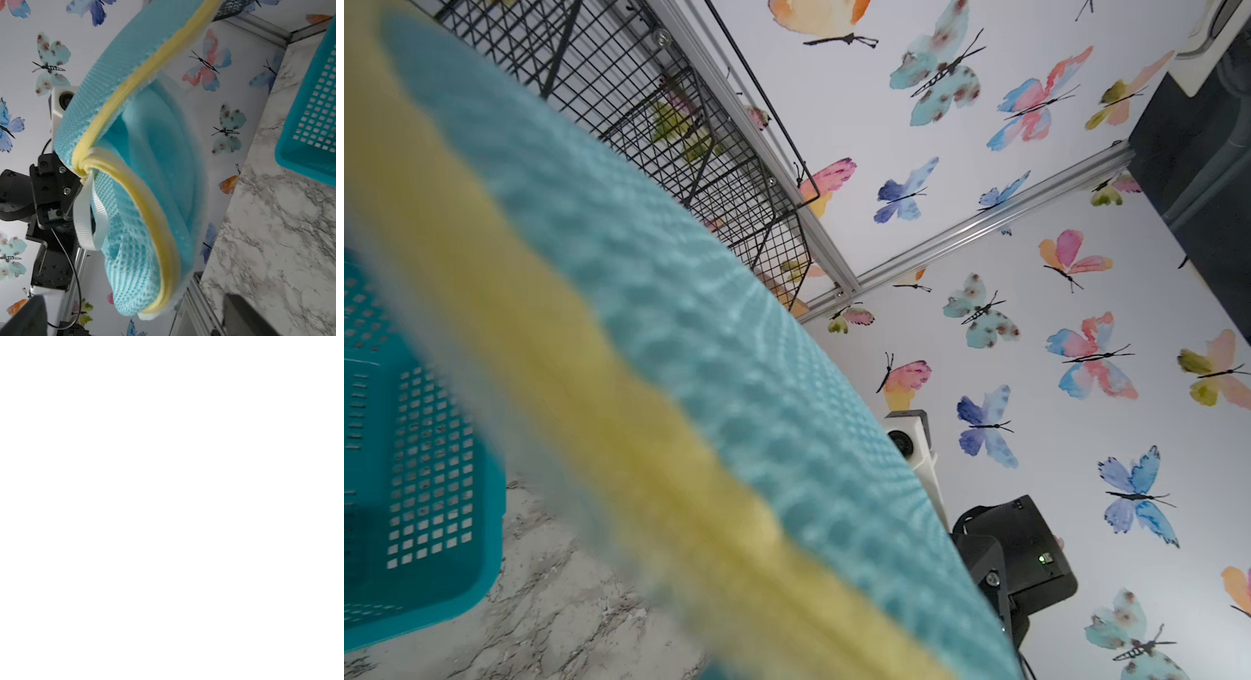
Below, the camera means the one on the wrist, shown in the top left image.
Of the spot at pixel (24, 24) and the spot at pixel (318, 307), is the latter farther from the camera?
=> no
I need to know which of the spot at pixel (93, 41) and the spot at pixel (302, 106) is farther from the camera.
=> the spot at pixel (93, 41)
Out of the spot at pixel (29, 217) and the spot at pixel (308, 116), which one is the farther away?
=> the spot at pixel (308, 116)
Please report the distance between the lens and the spot at pixel (296, 250).
=> 514 millimetres
Tell me how far it is between the spot at pixel (93, 41) and the spot at pixel (318, 307).
=> 725 millimetres
